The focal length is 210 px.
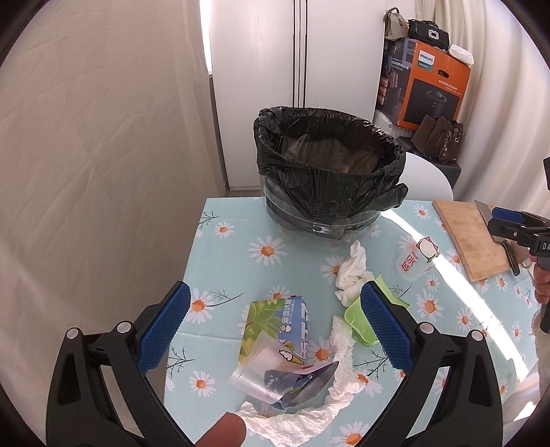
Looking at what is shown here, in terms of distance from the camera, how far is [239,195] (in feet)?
5.24

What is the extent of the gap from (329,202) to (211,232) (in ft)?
0.82

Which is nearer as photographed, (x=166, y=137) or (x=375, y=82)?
(x=166, y=137)

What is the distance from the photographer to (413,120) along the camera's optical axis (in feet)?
2.89

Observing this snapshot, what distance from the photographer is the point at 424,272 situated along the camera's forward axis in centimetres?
28.7

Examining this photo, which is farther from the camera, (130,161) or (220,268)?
(130,161)

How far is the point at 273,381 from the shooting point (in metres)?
0.17

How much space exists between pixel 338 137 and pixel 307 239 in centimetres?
22.8

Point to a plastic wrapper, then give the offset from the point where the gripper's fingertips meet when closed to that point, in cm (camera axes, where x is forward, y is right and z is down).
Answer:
(275, 374), offset (3.9, 0.0, 11.4)

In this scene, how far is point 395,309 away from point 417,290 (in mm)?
326

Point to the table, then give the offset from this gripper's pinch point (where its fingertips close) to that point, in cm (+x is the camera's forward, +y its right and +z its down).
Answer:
(227,220), offset (30.3, -9.9, -4.1)

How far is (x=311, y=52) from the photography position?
34.13 inches

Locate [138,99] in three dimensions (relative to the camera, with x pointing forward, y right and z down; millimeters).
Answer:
(414, -374, -336)

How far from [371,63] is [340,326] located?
132.6cm

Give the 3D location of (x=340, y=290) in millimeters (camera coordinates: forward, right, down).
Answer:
(324, 108, 110)

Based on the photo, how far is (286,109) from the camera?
36.2cm

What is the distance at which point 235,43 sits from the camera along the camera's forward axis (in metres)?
0.83

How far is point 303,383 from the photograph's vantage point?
6.77 inches

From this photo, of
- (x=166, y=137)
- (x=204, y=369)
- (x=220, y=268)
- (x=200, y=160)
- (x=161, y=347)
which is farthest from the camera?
(x=200, y=160)
